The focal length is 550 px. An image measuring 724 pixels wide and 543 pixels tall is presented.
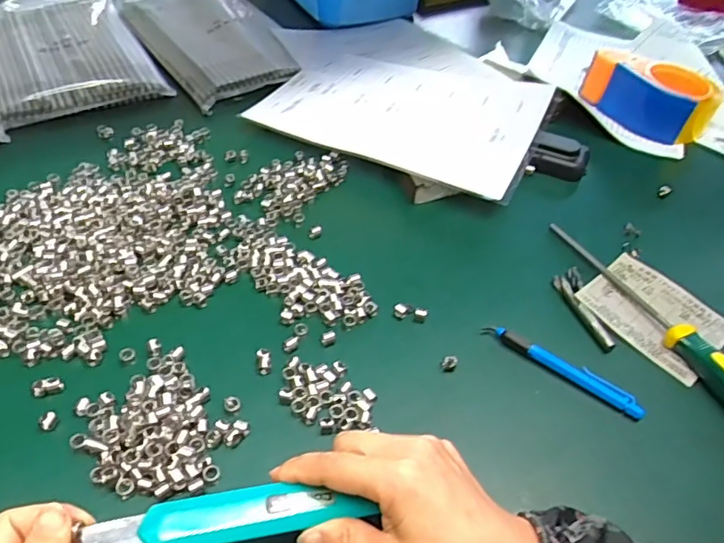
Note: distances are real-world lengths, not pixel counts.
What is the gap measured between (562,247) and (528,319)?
0.384ft

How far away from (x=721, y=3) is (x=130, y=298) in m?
1.066

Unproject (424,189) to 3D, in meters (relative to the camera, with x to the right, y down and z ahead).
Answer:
(0.062, -0.080, 0.545)

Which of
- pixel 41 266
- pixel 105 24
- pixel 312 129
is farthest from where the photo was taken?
pixel 105 24

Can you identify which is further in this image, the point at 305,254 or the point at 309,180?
the point at 309,180

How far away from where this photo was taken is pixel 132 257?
45.6 centimetres

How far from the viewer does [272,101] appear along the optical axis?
2.101 ft

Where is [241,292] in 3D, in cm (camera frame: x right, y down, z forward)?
(-10.1, 1.8, 45.5)

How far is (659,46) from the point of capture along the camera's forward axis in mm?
833

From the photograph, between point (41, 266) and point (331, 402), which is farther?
point (41, 266)

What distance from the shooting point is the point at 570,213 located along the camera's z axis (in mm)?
576

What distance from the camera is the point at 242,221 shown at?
506 millimetres

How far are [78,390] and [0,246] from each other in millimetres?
174

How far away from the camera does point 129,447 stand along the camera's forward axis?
1.108 feet

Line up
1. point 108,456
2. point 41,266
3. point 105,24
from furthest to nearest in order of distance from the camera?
point 105,24
point 41,266
point 108,456

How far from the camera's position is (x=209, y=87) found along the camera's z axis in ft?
2.172

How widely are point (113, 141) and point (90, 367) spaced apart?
11.36 inches

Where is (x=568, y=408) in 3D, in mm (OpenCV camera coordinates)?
(156, 104, 408)

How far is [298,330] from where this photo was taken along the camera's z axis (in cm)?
42.4

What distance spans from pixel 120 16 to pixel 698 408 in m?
0.827

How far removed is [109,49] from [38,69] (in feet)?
0.286

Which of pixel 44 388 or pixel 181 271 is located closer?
pixel 44 388

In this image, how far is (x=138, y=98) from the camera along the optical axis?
65.3cm
